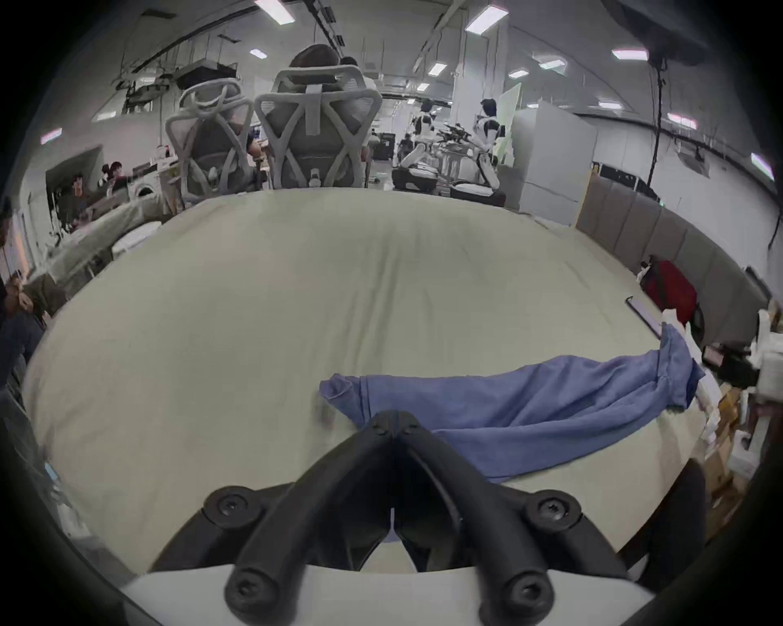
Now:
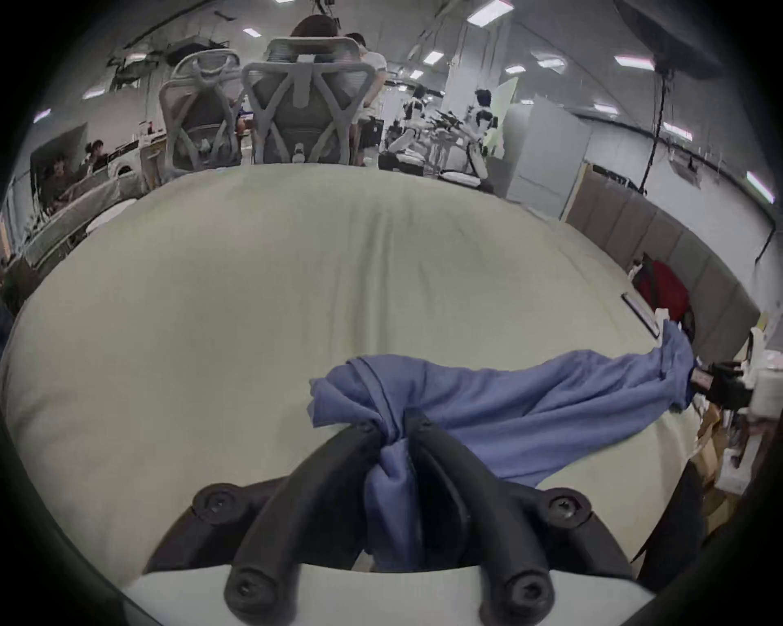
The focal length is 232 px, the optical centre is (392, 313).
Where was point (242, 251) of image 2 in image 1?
[270, 276]
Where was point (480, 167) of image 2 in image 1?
[491, 177]
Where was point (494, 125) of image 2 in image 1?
[502, 134]
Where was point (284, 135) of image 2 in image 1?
[299, 160]
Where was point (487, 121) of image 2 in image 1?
[495, 130]
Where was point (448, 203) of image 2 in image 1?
[455, 220]
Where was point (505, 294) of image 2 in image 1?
[502, 306]
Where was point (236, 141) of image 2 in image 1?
[252, 165]
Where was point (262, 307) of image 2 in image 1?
[291, 325]
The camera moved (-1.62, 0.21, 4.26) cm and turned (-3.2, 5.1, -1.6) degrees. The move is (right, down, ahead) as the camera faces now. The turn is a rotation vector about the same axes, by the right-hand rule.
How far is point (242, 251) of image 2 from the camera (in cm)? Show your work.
Match in image 1: (270, 276)
Lens distortion: too large to triangulate
Estimated depth ≈ 24.8 cm
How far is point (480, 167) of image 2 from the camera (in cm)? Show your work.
Match in image 1: (491, 177)
Lens distortion: too large to triangulate
Estimated depth ≈ 240.3 cm
